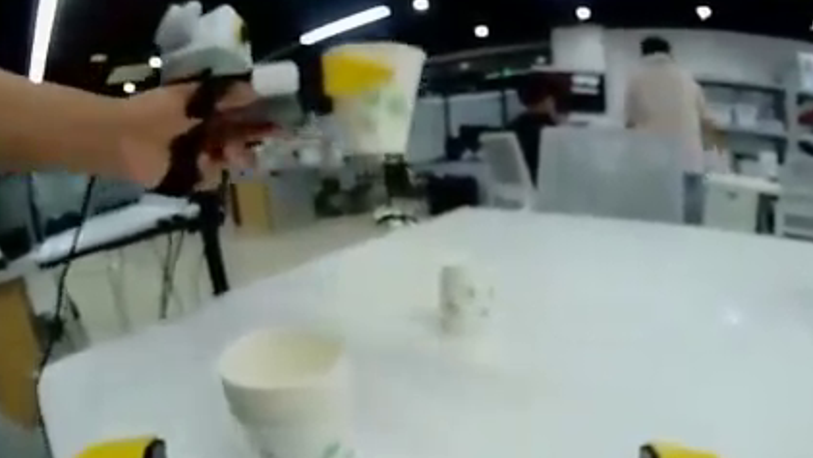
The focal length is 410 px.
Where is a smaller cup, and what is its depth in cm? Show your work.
Pixel: (468, 294)
Edge pixels: (439, 299), (493, 299)
Span in the image = 493 − 439 = 54 px
True span ≈ 6.0 cm
Distance from the camera = focal length × true span / span in the image = 410 × 6.0 / 54 = 45.6 cm
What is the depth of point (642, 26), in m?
3.725
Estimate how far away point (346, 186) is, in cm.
583.8
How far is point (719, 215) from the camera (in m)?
2.037
